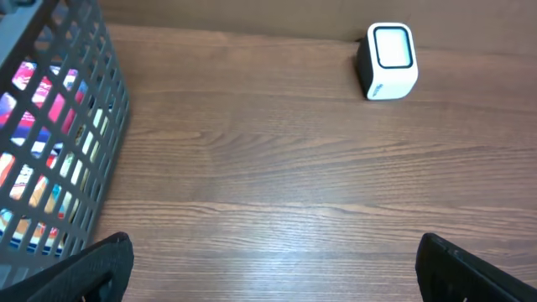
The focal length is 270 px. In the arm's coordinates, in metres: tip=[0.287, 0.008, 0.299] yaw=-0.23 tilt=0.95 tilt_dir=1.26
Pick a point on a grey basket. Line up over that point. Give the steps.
Grey basket: at (53, 29)
Where the gripper would land: (241, 282)
Gap right in the image ≈ -0.176 m
Gap up in the image ≈ 0.184 m
Image right, in the arm's axes = (cos(yaw), sin(yaw)) = (cos(-0.23), sin(-0.23)) = (0.974, -0.228)
Image up, in the arm's axes = (-sin(yaw), cos(yaw)) = (0.228, 0.974)
Move = gap right · image right + gap up · image up = -0.176 · (0.974, -0.228) + 0.184 · (0.228, 0.974) = (-0.129, 0.219) m
Target = tip + move = (0.287, 0.008) + (-0.129, 0.219) = (0.158, 0.227) m
Length of the move = √((-0.129)² + 0.219²) = 0.254 m
Lined up already (within 0.02 m)? 0.254 ≥ 0.02, so no
